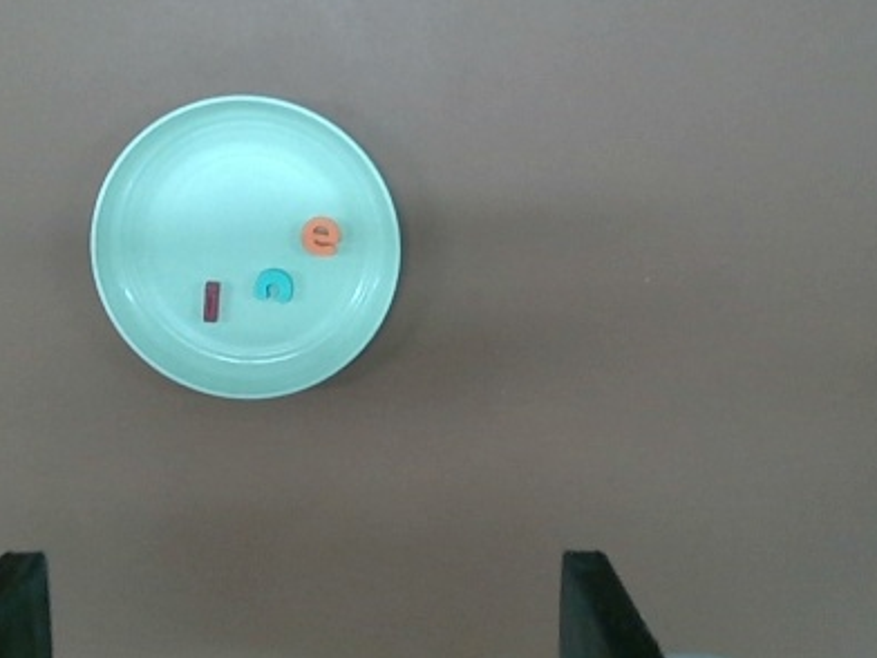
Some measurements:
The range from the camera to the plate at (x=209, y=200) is 57.1 cm.
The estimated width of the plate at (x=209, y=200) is 19.8 cm.
